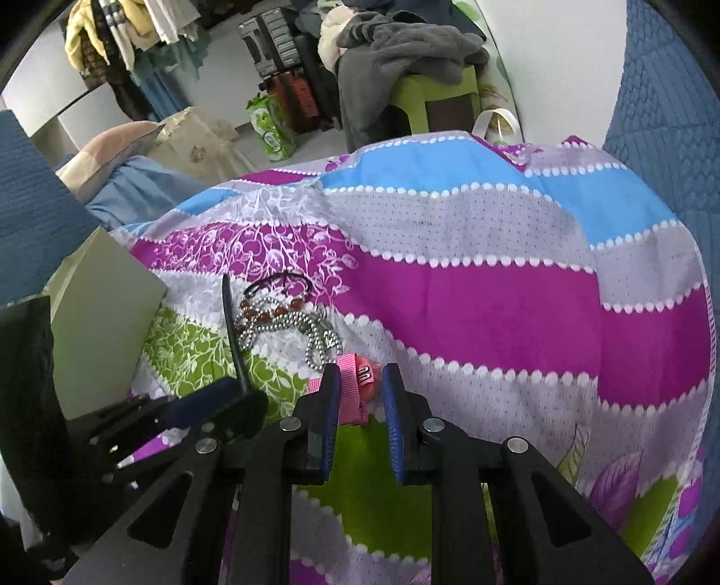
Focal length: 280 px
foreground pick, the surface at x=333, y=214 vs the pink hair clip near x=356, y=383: The pink hair clip near x=356, y=383.
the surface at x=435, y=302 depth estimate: 16.8 centimeters.
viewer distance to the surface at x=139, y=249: 32.4 centimeters.
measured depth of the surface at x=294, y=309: 19.6 centimeters.
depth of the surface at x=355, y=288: 16.8 centimeters.
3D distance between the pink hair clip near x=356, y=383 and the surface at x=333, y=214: 13.9 centimeters.
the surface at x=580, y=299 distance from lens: 11.3 centimeters.
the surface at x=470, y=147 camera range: 18.5 centimeters.
